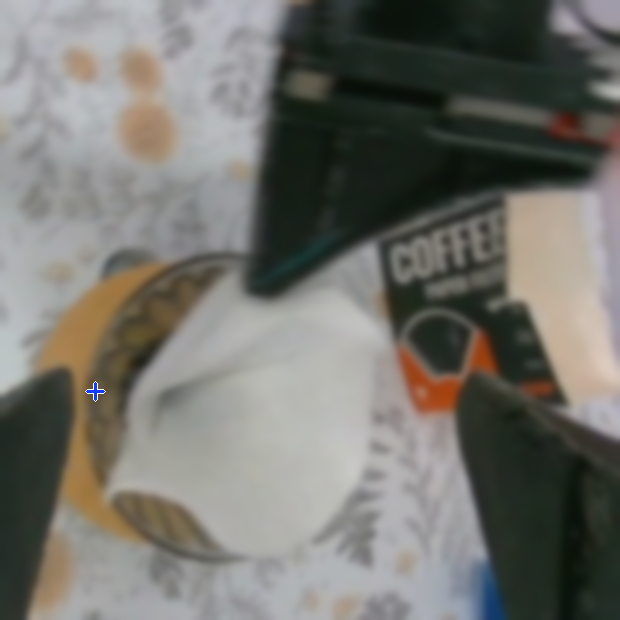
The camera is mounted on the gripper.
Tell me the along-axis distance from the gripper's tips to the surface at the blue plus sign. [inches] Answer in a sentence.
The fingertips would come level with the surface at the blue plus sign after a forward move of 2 inches.

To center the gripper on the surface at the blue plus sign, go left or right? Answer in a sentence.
Compared with the jaws, the surface at the blue plus sign is off to the left.

